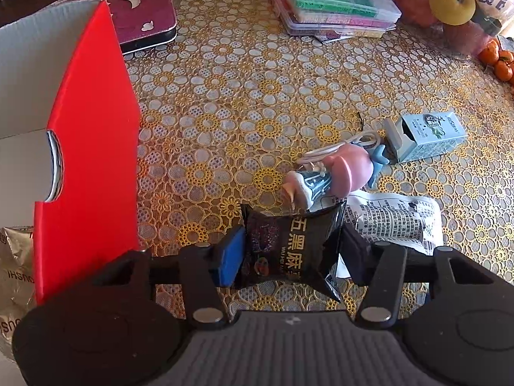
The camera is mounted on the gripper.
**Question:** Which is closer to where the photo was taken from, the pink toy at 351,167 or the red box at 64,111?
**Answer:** The red box.

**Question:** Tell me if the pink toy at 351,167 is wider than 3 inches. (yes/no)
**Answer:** No.

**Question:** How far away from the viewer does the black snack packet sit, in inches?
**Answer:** Around 4.9 inches.

